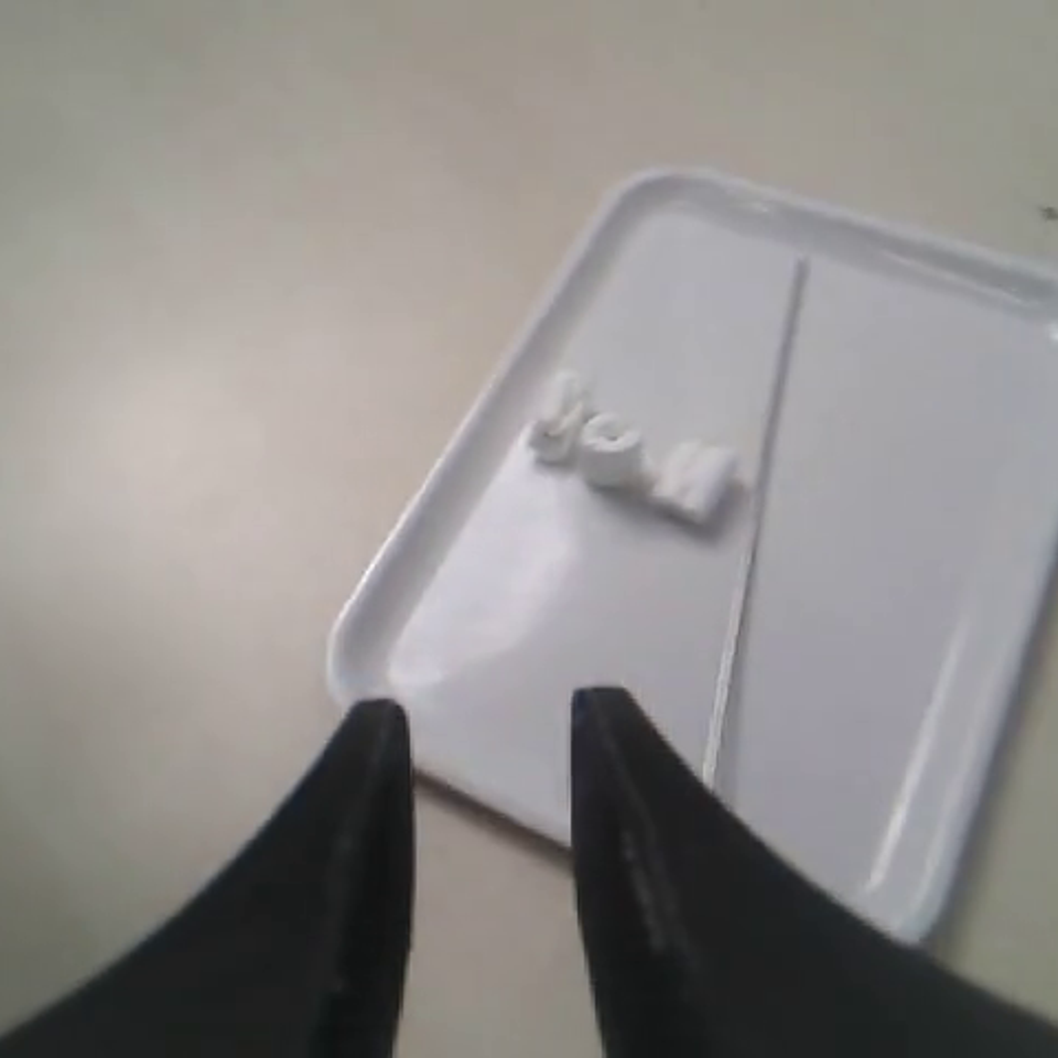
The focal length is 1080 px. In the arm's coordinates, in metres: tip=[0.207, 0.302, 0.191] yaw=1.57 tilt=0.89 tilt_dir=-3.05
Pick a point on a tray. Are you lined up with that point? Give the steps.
Tray: at (1023, 472)
Spot straight below the gripper: (548, 994)
Offset right in the image ≈ 0.162 m
Offset up in the image ≈ 0.158 m
Image right, in the arm's axes = (cos(yaw), sin(yaw)) = (cos(1.57), sin(1.57)) = (0.001, 1.000)
Image up, in the arm's axes = (-sin(yaw), cos(yaw)) = (-1.000, 0.001)
Move = offset right × image right + offset up × image up = 0.162 × (0.001, 1.000) + 0.158 × (-1.000, 0.001) = (-0.158, 0.162) m
Goal = tip + move = (0.207, 0.302) + (-0.158, 0.162) = (0.049, 0.464) m
Distance to move = √((-0.158)² + 0.162²) = 0.226 m
Lined up (within 0.02 m)? 0.226 ≥ 0.02, so no
